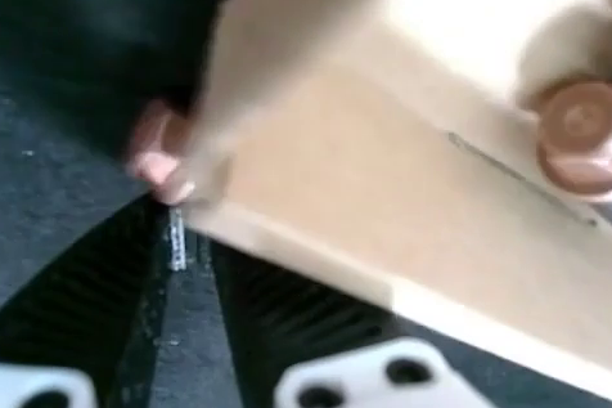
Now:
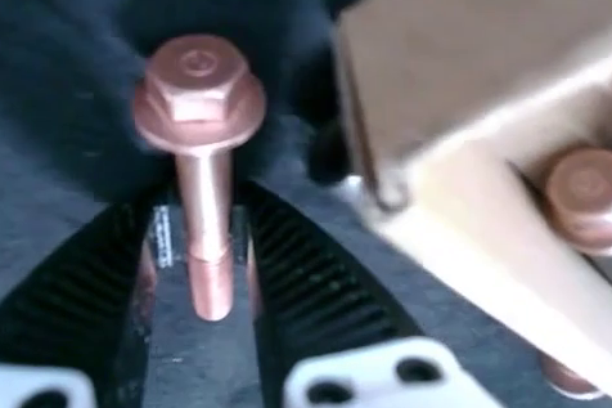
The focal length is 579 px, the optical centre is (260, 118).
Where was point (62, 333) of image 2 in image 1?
on the gripper
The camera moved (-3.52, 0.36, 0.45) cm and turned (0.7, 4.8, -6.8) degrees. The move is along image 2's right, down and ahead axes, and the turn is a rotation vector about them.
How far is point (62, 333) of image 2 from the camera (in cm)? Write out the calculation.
In image 1: it moves with the camera, so can't triangulate
Estimated depth ≈ 8.3 cm
